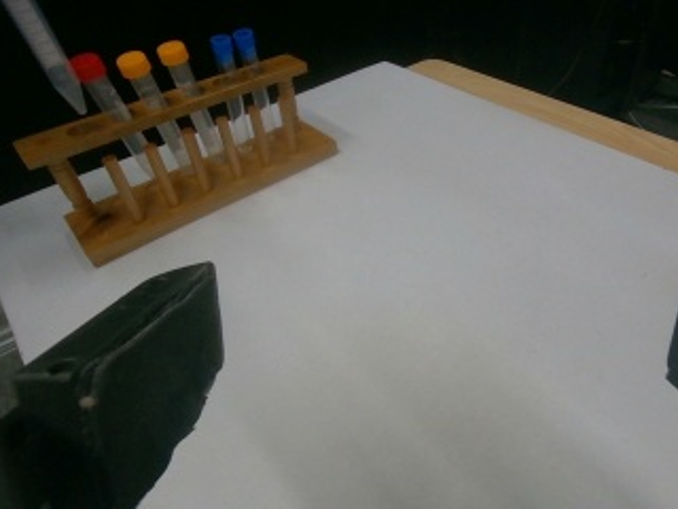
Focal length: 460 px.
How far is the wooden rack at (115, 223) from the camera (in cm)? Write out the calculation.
Actual size ≈ 20.6 cm
Edges: (69, 199), (297, 112)
Size in the image = √((297 - 69)² + (199 - 112)²) = 244 px
Distance = focal length × actual size / size in the image = 460 × 20.6 / 244 = 38.8 cm
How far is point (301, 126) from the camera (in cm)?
48.6
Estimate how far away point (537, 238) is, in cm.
36.6
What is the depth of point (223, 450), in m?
0.249
